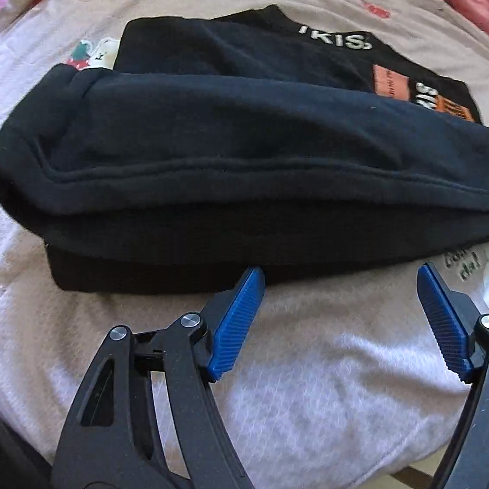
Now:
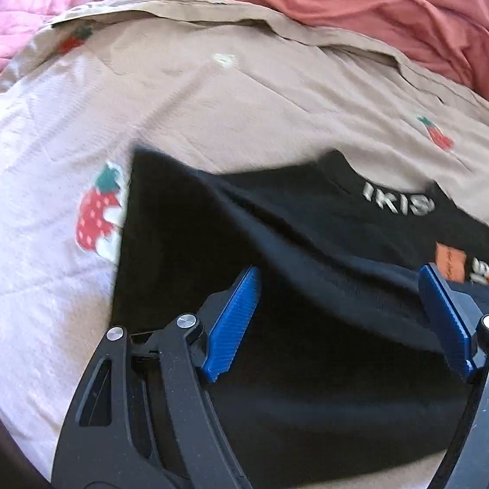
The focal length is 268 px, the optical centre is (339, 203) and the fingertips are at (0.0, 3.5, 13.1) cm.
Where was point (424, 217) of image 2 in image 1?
[360, 50]
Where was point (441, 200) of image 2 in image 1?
[378, 44]
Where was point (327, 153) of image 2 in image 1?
[265, 7]
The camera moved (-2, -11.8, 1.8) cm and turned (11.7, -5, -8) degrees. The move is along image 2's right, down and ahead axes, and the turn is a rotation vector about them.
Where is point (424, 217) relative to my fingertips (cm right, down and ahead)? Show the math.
Same point in image 1: (360, 50)
Lens distortion: too large to triangulate
Depth ≈ 26.5 cm
Right of the camera ≈ 8.8 cm
Down from the camera ≈ 1.4 cm
From the fingertips = (right, down, depth) − fingertips = (8.8, 1.4, 26.5) − (0.0, 3.5, 13.1) = (8.8, -2.1, 13.4) cm
Between the fingers? no
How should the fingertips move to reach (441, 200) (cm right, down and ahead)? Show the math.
Same point in image 1: (378, 44)
Lens distortion: too large to triangulate
Depth ≈ 29.2 cm
Right of the camera ≈ 11.8 cm
Down from the camera ≈ -0.3 cm
From the fingertips = (right, down, depth) − fingertips = (11.8, -0.3, 29.2) − (0.0, 3.5, 13.1) = (11.8, -3.8, 16.1) cm
Between the fingers? no
